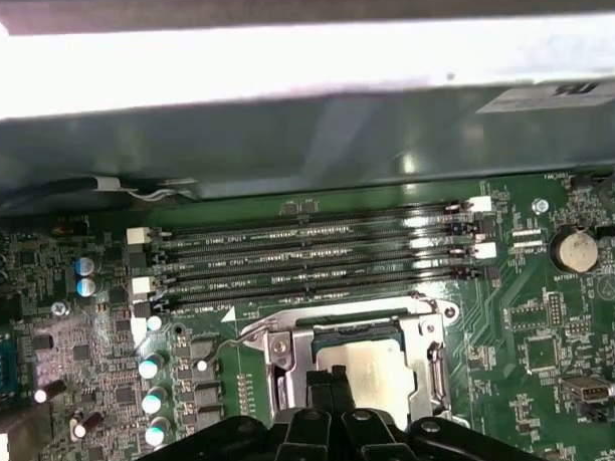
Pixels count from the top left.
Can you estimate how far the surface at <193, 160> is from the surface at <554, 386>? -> about 199 mm
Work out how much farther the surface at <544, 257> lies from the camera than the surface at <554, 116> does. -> about 100 mm
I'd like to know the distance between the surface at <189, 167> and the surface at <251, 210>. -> about 54 mm
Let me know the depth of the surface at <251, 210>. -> about 182 mm
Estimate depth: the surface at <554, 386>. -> about 195 mm
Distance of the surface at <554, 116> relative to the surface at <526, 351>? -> about 139 mm
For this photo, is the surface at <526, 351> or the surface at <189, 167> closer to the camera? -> the surface at <189, 167>
